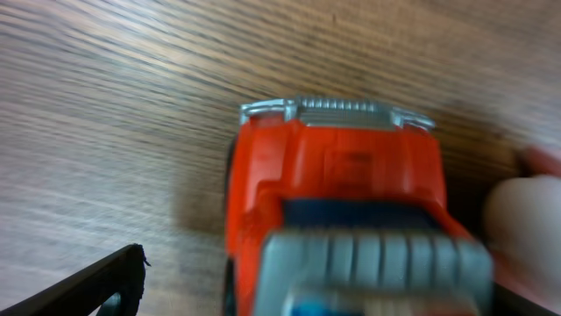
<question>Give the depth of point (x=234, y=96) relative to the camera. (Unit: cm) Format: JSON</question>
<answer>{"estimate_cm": 10.6}</answer>
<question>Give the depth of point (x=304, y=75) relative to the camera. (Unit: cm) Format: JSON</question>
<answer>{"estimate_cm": 10.5}</answer>
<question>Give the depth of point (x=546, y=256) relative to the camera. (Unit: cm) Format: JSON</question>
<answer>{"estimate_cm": 8.1}</answer>
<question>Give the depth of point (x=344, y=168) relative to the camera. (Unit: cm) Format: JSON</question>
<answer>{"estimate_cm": 6.7}</answer>
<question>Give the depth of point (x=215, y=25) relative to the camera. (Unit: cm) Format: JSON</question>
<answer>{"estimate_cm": 10.0}</answer>
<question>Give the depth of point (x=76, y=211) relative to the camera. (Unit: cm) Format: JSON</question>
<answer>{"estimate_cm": 11.4}</answer>
